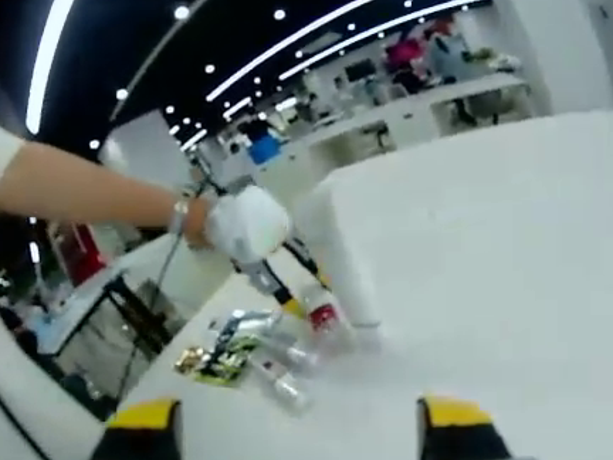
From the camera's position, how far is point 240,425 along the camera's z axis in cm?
28.7

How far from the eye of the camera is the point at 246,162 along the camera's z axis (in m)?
3.333

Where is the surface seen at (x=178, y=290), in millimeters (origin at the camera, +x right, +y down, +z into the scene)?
(-933, 418, 1981)

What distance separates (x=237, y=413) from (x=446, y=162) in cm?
72.9

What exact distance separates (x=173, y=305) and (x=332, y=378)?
1.941 meters

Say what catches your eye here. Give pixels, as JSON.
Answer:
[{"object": "white table", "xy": [582, 244]}]

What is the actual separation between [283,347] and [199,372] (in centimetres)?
18.2

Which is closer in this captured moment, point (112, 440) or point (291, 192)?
point (112, 440)

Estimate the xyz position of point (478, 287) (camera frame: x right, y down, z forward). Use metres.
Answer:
(0.206, 0.062, 0.307)

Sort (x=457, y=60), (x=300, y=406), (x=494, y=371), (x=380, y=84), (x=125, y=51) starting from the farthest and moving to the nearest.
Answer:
(x=380, y=84)
(x=457, y=60)
(x=125, y=51)
(x=300, y=406)
(x=494, y=371)

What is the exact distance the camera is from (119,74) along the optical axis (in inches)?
111.17

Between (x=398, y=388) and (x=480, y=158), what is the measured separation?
61.9 centimetres

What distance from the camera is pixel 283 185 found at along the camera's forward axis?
304.6cm

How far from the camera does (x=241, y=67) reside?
15.997ft

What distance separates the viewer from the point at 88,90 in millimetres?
2622

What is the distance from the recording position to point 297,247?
370 millimetres

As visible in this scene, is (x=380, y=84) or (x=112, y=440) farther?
(x=380, y=84)

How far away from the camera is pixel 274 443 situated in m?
0.246
